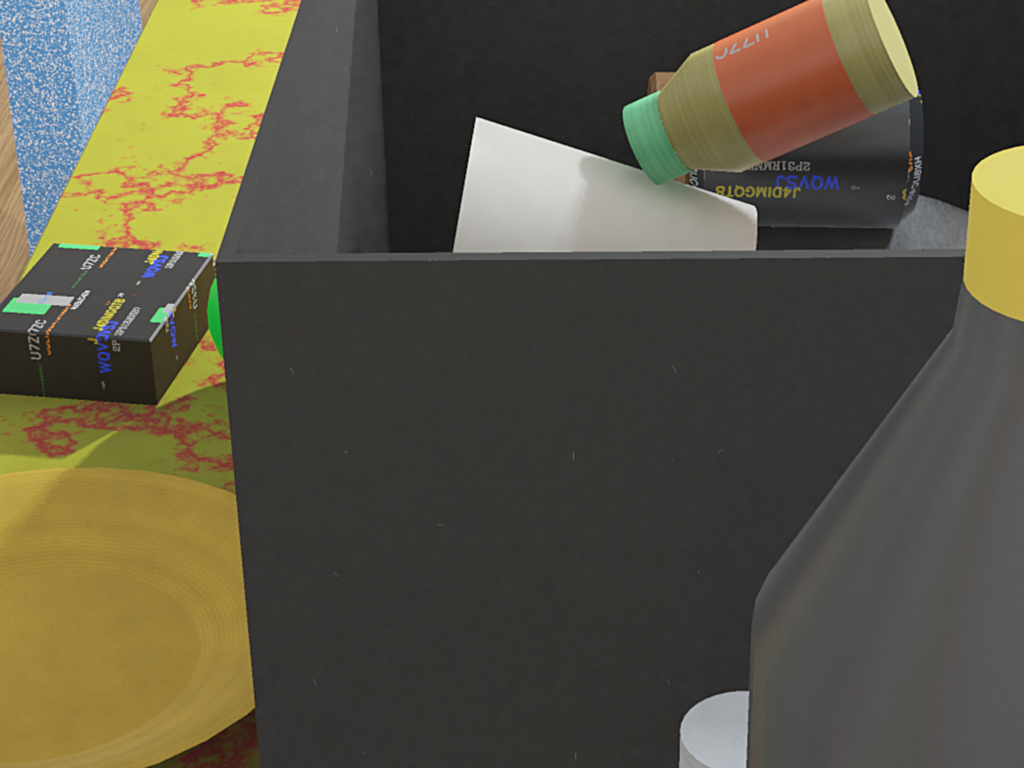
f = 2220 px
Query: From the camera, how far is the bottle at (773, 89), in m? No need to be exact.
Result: 0.74 m.
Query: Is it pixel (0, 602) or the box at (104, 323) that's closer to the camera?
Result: Pixel (0, 602).
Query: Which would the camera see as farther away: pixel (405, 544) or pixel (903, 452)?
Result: Pixel (405, 544).
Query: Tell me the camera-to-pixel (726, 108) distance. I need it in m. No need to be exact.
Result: 0.75 m.
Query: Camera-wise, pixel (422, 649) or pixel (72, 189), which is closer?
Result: Pixel (422, 649).
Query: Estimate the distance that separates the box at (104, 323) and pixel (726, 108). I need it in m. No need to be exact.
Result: 0.30 m.
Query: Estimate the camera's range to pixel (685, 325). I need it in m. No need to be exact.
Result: 0.52 m.
